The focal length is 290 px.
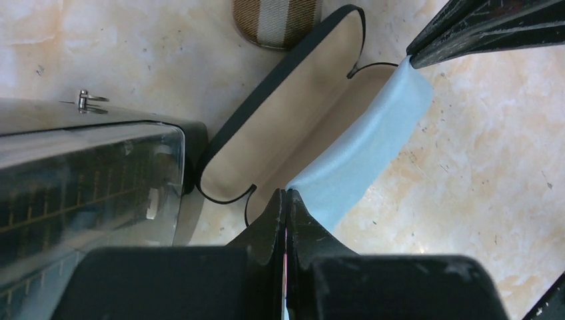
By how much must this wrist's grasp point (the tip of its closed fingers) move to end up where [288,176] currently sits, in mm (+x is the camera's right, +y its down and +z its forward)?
(1, -7, 70)

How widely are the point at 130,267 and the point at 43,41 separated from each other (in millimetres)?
229

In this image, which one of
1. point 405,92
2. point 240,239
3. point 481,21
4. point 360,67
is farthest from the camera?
point 360,67

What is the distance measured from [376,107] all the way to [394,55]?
10.7 centimetres

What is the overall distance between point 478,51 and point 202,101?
174 millimetres

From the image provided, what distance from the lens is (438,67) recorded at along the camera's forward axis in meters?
0.25

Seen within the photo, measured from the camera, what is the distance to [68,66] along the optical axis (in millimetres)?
191

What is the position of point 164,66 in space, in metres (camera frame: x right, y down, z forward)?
(-0.087, -0.067, 0.203)

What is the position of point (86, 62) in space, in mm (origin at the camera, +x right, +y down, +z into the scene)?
(-136, -66, 193)

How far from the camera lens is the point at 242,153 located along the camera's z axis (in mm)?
185

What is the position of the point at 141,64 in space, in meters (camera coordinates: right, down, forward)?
(-0.102, -0.067, 0.200)

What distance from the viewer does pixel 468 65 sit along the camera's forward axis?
0.845ft

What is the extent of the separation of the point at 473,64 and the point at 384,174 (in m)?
0.13

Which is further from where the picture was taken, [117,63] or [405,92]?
[117,63]

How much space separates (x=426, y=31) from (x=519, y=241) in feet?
0.83

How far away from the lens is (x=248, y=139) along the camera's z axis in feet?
0.60

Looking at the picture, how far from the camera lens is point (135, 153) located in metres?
0.11

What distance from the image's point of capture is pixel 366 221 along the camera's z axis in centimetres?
24.5

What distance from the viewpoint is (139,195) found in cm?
12.0

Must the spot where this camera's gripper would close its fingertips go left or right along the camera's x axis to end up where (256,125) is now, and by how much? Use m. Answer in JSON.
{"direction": "left", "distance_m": 0.019}

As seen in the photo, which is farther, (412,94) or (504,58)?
(504,58)

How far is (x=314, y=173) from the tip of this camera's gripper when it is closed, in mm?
20

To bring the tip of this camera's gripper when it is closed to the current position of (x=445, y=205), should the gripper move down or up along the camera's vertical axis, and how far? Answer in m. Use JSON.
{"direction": "down", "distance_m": 0.022}

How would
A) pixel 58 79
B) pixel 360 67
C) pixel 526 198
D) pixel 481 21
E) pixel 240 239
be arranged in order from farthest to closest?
1. pixel 526 198
2. pixel 360 67
3. pixel 58 79
4. pixel 481 21
5. pixel 240 239

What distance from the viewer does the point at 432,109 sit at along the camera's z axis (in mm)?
253

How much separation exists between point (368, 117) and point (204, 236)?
146mm
